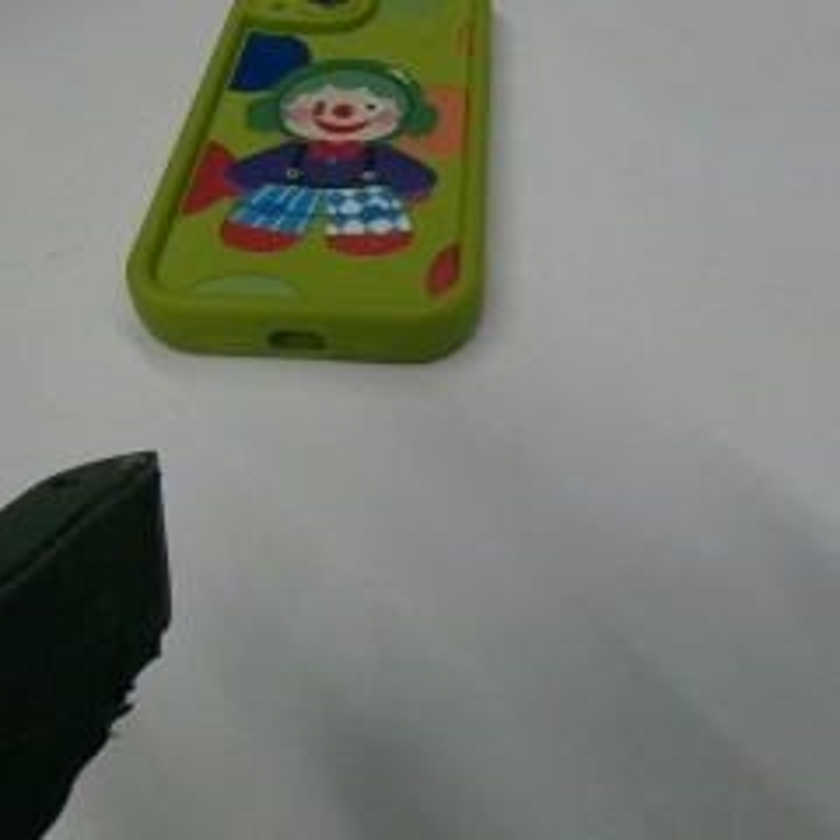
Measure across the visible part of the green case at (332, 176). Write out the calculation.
Physical span ≈ 7.4 cm
Opposite edges: (165, 171), (484, 182)
Span in pixels = √((484 − 165)² + (182 − 171)²) = 319 px
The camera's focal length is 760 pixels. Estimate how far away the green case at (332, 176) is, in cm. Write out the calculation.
Depth = focal length × physical span / span in pixels = 760 × 7.4 / 319 = 17.6 cm
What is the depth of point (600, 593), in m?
0.133
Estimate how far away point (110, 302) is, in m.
0.171
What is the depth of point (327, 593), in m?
0.133
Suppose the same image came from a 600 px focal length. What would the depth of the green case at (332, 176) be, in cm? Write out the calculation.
Depth = focal length × physical span / span in pixels = 600 × 7.4 / 319 = 13.9 cm
